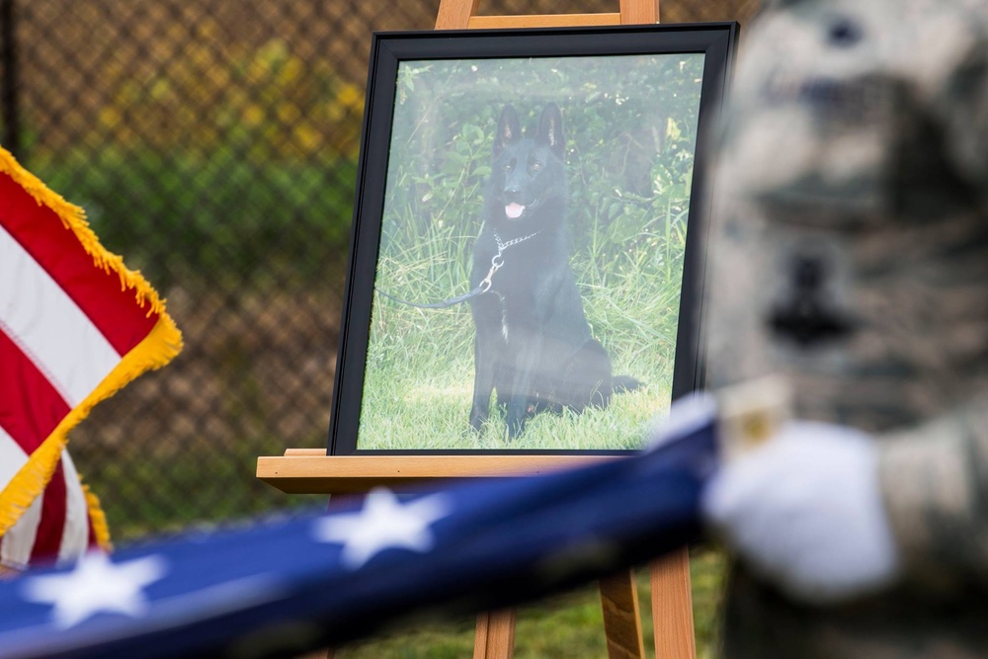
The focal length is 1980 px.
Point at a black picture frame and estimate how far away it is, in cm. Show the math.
Pixel: (377, 198)
Edge pixels: (327, 447), (644, 26)
Size in the image = sqrt((644 - 327)^2 + (447 - 26)^2) = 527 px
Real size ≈ 59.8 cm
Depth = focal length * real size / size in the image = 1980 * 59.8 / 527 = 224.7 cm
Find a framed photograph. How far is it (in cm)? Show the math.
Pixel: (528, 239)
Edge pixels: (439, 453), (622, 26)
Size in the image = sqrt((622 - 439)^2 + (453 - 26)^2) = 465 px
Real size ≈ 52.2 cm
Depth = focal length * real size / size in the image = 1980 * 52.2 / 465 = 222.3 cm
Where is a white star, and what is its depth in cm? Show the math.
Pixel: (96, 588)
Edge pixels: (26, 599), (164, 574)
Size in the image = sqrt((164 - 26)^2 + (599 - 574)^2) = 140 px
Real size ≈ 9.9 cm
Depth = focal length * real size / size in the image = 1980 * 9.9 / 140 = 140.0 cm
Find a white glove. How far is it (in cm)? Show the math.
Pixel: (808, 513)
Edge pixels: (737, 459), (895, 576)
Size in the image = sqrt((895 - 737)^2 + (576 - 459)^2) = 197 px
Real size ≈ 12.7 cm
Depth = focal length * real size / size in the image = 1980 * 12.7 / 197 = 127.6 cm
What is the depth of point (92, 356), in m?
2.516
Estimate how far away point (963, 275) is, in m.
1.333
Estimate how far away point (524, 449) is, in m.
2.144
